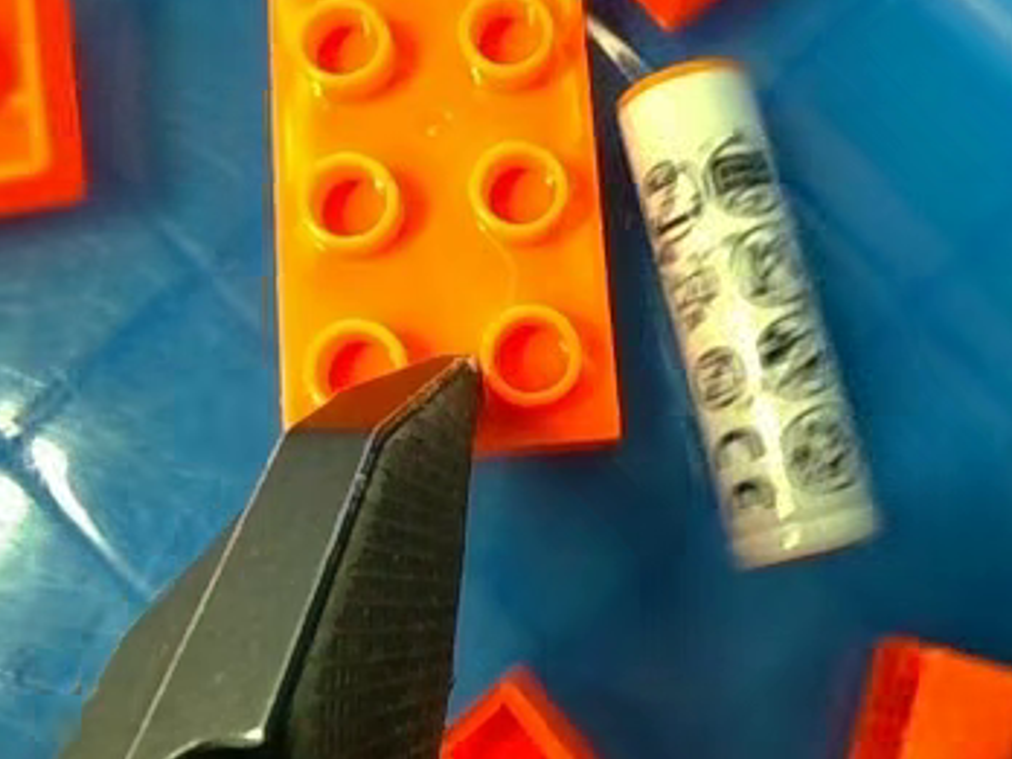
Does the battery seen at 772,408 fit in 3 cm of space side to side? yes
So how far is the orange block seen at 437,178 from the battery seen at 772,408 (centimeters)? about 3.9 cm
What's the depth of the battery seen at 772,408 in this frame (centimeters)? about 11.2 cm
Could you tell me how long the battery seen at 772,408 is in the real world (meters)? about 0.050 m
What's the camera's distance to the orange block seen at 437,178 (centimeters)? about 11.1 cm
